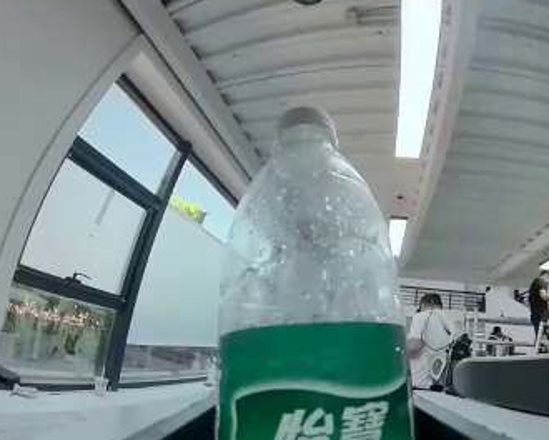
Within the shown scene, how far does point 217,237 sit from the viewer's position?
117.38 inches

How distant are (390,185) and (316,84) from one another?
1491 millimetres

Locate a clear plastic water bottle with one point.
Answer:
(313,419)

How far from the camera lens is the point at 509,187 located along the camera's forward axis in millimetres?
2103

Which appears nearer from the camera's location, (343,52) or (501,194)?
(343,52)

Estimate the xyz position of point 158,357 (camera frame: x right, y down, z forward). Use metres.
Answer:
(-1.132, 1.236, 2.077)

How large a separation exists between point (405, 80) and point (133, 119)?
195.9 cm

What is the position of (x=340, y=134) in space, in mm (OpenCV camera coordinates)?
(597, -823, 2333)

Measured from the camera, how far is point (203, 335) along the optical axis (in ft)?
8.76

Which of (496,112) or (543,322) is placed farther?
(543,322)

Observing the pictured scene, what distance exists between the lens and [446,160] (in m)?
2.18

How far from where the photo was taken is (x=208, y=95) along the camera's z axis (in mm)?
2107

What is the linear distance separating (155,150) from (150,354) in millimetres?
1790

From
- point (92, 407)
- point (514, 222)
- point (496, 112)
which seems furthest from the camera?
point (514, 222)

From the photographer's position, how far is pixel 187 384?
7.220ft

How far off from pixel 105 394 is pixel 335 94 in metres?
2.85

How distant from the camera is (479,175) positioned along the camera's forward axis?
215.5 cm

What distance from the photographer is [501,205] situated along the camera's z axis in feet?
7.85
